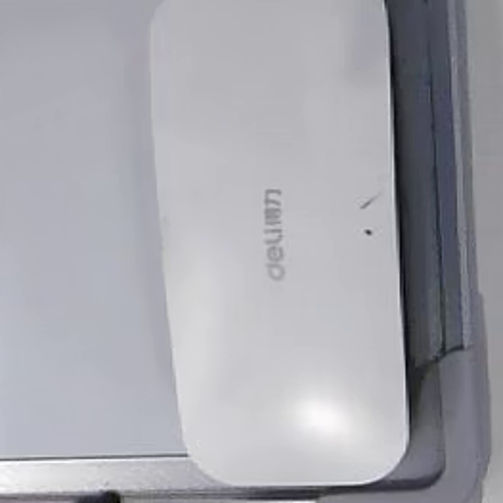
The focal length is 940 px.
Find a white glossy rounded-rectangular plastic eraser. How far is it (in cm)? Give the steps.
Position in the image: (270, 69)
Edge pixels: (163, 234), (396, 223)
Span in pixels = sqrt((396 - 163)**2 + (234 - 223)**2) = 233 px
Actual span ~ 6.0 cm
Depth = focal length * actual span / span in pixels = 940 * 6.0 / 233 = 24.2 cm
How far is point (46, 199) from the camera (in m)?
0.279
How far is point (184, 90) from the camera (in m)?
0.235
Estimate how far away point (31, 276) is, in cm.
28.3
